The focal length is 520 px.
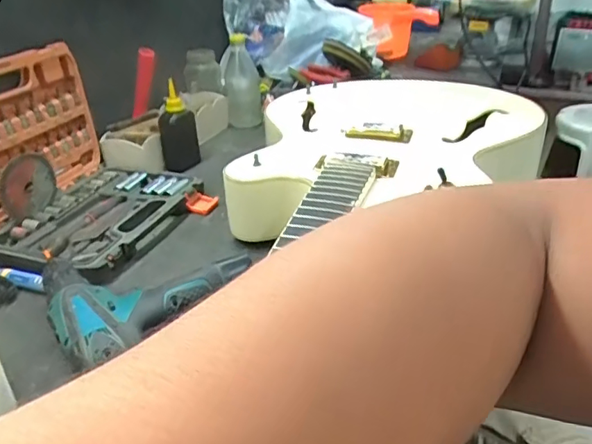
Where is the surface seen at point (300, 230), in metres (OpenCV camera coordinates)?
(0.004, 0.008, 0.478)

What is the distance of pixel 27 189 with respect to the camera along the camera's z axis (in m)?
0.702

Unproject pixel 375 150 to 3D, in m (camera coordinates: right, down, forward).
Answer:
(0.103, -0.092, 0.672)

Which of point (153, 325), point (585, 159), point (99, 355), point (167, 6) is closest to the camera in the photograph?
point (99, 355)

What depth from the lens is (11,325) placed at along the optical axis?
551mm

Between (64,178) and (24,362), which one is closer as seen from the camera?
(24,362)

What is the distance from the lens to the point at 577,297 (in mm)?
203

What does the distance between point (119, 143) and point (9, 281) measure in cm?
29.8

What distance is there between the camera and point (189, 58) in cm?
106.6

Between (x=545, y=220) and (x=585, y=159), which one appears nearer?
(x=545, y=220)

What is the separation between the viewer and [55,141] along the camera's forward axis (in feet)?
2.478

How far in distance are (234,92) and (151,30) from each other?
0.201 metres

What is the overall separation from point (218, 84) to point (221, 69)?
31 millimetres

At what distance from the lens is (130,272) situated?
615mm

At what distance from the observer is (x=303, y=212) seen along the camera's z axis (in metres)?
0.498

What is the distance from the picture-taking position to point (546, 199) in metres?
0.229

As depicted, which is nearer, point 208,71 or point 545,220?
point 545,220

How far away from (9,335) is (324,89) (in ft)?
2.068

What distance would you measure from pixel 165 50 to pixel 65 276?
65.7 centimetres

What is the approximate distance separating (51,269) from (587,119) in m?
2.049

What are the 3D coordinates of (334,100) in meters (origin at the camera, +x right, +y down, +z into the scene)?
(0.071, -0.225, 0.959)

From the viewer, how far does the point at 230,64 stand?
1035mm

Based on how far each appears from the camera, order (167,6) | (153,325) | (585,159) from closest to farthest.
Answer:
(153,325)
(167,6)
(585,159)
